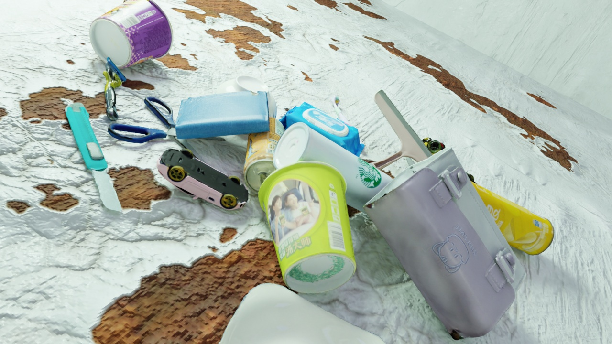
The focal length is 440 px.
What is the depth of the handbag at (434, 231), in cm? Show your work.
Opposite edges: (402, 171), (502, 316)
Physical size parallel to the image plane ≈ 21.9 cm
Apparent size = √((502 − 402)² + (316 − 171)²) = 176 px
Depth = focal length × physical size ÷ apparent size = 440 × 21.9 ÷ 176 = 54.8 cm
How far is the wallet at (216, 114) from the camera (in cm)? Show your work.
Opposite edges: (177, 118), (268, 110)
Physical size parallel to the image plane ≈ 13.6 cm
Apparent size = √((268 − 177)² + (118 − 110)²) = 91 px
Depth = focal length × physical size ÷ apparent size = 440 × 13.6 ÷ 91 = 65.8 cm
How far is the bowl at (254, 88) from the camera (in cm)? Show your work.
Opposite edges: (217, 88), (276, 114)
Physical size parallel to the image plane ≈ 11.0 cm
Apparent size = √((276 − 217)² + (114 − 88)²) = 64 px
Depth = focal length × physical size ÷ apparent size = 440 × 11.0 ÷ 64 = 75.6 cm
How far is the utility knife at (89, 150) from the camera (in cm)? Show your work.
Opposite edges: (72, 103), (112, 210)
Physical size parallel to the image plane ≈ 14.0 cm
Apparent size = √((112 − 72)² + (210 − 103)²) = 114 px
Depth = focal length × physical size ÷ apparent size = 440 × 14.0 ÷ 114 = 54.0 cm
